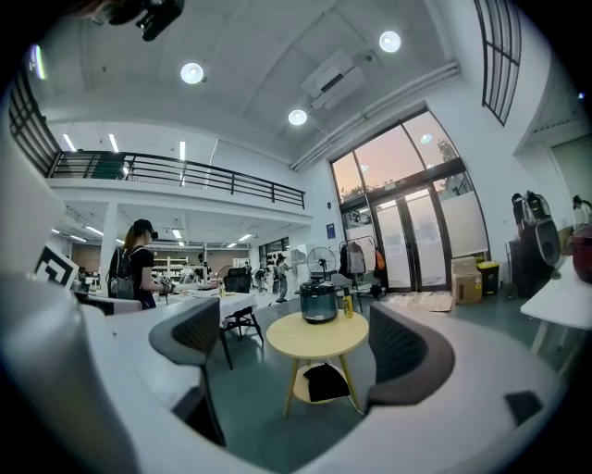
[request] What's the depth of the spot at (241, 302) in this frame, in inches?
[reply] 58.4 inches
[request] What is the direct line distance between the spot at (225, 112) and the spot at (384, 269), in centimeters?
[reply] 648.0 centimeters
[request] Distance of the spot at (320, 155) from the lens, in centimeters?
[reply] 457.9 centimeters
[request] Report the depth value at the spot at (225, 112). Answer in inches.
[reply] 132.7 inches
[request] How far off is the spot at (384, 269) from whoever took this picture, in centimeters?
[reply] 296.2 centimeters
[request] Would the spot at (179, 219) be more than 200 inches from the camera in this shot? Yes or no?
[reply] no
